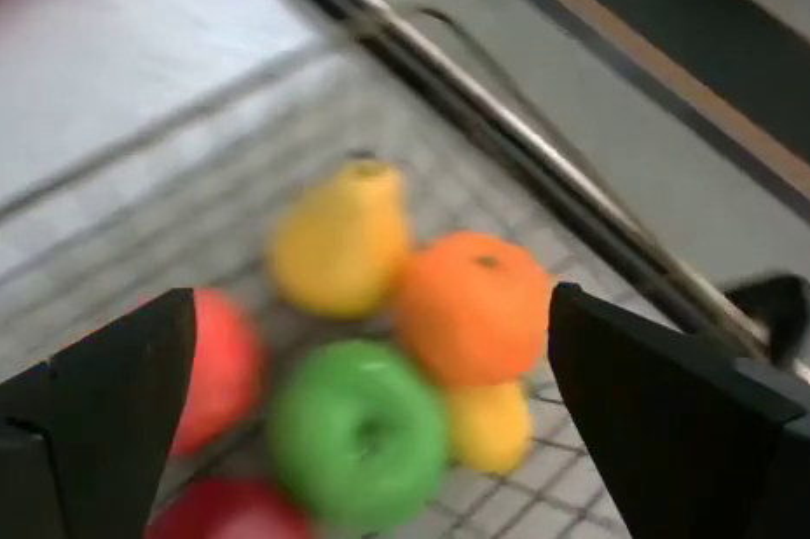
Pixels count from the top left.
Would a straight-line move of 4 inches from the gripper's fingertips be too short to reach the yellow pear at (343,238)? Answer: yes
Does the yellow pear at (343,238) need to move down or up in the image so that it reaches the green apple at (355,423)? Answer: down
